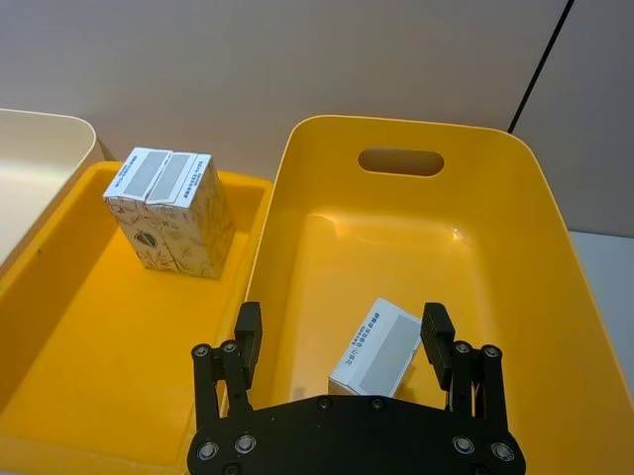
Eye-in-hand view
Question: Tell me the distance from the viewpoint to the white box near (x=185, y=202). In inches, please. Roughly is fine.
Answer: 11

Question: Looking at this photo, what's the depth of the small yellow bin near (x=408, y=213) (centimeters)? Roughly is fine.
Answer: 41

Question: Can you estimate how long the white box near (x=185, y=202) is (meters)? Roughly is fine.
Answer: 0.11

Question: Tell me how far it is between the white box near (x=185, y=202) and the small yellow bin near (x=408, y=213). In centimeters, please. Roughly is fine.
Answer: 23

